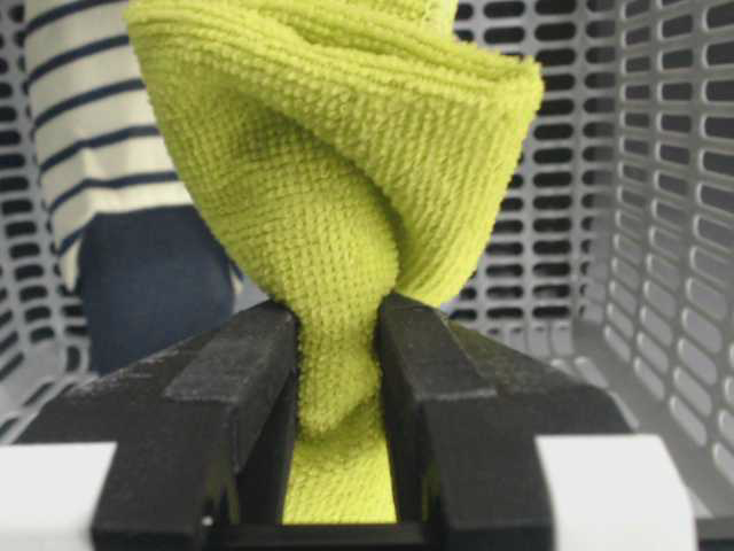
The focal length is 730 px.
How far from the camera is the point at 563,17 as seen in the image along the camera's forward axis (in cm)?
41.2

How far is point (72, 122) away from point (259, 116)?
0.20m

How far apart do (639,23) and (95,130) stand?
26.3 cm

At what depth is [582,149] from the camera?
1.336 ft

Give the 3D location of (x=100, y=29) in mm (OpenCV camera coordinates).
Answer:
(-105, -100, 300)

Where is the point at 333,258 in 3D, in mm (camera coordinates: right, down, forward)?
(-4, -2, 142)

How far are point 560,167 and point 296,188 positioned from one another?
12.01 inches

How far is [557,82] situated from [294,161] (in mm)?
318

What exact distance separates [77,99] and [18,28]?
57mm

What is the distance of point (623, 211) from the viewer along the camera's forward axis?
1.289 feet

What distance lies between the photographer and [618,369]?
41.2cm

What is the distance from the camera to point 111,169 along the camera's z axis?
0.32 m

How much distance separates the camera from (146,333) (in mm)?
359

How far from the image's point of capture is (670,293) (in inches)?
13.75

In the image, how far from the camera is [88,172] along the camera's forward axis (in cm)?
31.2

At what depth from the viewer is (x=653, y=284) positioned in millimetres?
375

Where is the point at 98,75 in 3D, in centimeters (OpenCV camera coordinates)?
(-10.6, -8.1, 30.2)

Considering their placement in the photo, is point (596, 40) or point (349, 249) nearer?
point (349, 249)

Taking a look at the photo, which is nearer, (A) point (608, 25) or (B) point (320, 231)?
(B) point (320, 231)

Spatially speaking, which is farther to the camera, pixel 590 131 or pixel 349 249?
pixel 590 131

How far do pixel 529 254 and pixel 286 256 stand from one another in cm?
31.2
